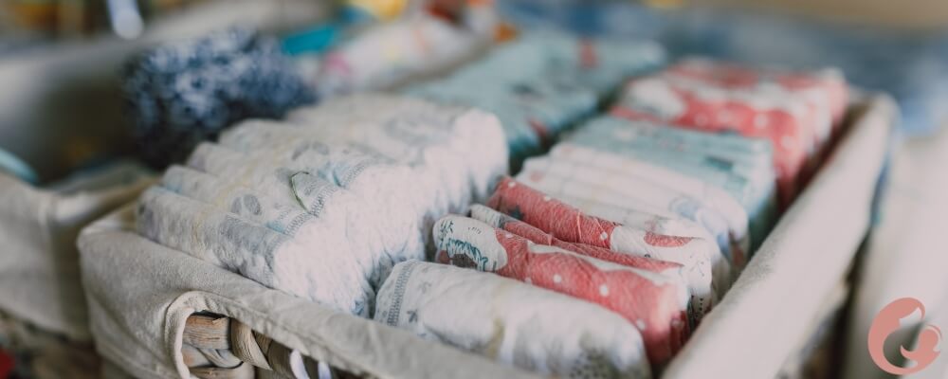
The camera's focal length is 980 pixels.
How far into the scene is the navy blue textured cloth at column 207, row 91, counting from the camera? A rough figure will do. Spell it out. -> Twenty-five inches
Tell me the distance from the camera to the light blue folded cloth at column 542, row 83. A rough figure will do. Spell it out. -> Twenty-seven inches
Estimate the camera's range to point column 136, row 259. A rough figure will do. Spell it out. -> Nineteen inches
